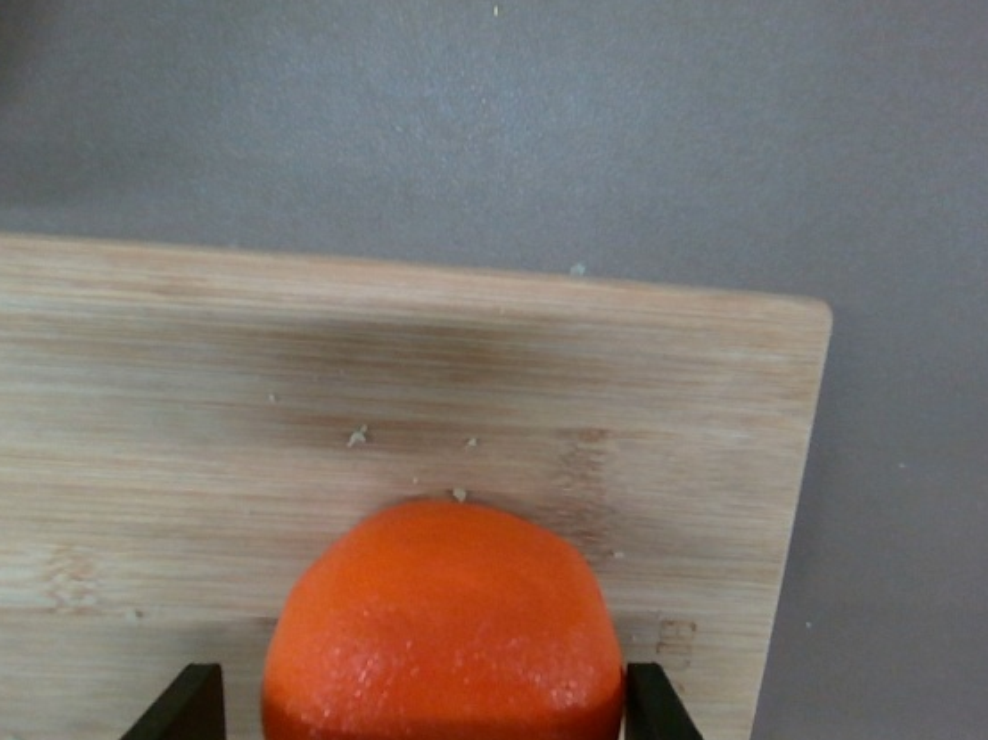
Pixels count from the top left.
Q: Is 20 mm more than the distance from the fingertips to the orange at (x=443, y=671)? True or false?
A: False.
